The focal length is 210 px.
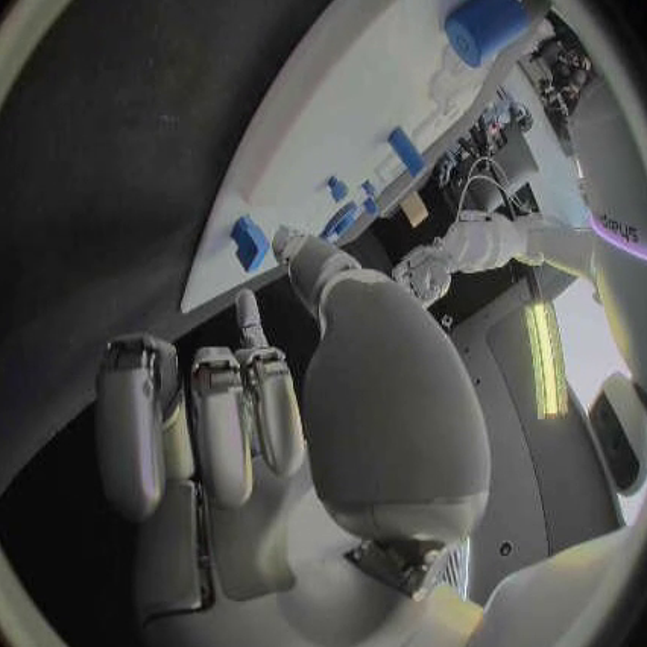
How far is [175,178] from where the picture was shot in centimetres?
6.7

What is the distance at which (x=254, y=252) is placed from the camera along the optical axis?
0.12 m

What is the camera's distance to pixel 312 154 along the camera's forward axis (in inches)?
3.98

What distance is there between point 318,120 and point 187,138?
0.06m

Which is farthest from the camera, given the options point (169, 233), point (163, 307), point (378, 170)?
point (378, 170)

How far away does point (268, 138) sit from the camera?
0.08m

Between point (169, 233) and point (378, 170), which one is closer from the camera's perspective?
point (169, 233)

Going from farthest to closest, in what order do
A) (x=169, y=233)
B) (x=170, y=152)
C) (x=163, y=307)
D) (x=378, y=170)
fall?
(x=378, y=170)
(x=163, y=307)
(x=169, y=233)
(x=170, y=152)

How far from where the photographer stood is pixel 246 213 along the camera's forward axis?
12.1 centimetres

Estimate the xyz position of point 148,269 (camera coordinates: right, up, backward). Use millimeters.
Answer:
(-103, 26, -91)

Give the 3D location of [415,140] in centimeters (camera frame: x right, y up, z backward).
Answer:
(12.9, 20.0, -22.4)

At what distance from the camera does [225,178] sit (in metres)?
0.09

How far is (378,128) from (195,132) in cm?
12.5

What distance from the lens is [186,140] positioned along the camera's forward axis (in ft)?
0.19

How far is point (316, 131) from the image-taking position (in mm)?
86

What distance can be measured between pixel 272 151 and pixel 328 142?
0.132 feet

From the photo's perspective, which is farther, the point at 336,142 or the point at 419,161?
the point at 419,161

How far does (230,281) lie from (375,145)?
17.2cm

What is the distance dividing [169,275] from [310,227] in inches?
7.10

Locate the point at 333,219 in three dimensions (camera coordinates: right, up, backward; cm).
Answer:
(1.6, 12.3, -28.9)

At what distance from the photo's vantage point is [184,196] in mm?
79

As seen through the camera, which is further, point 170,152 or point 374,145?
point 374,145
